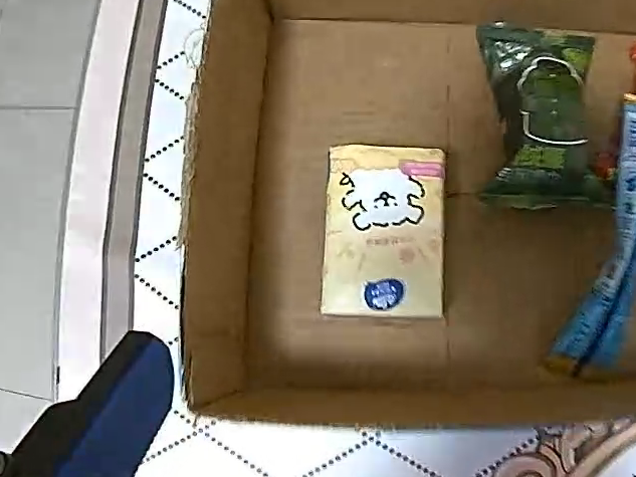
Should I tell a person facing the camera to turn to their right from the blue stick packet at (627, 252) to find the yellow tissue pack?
yes
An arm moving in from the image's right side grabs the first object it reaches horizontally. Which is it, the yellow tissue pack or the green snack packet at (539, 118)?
the green snack packet
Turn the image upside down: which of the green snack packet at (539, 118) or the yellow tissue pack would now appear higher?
the yellow tissue pack
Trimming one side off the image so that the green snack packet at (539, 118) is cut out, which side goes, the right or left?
right
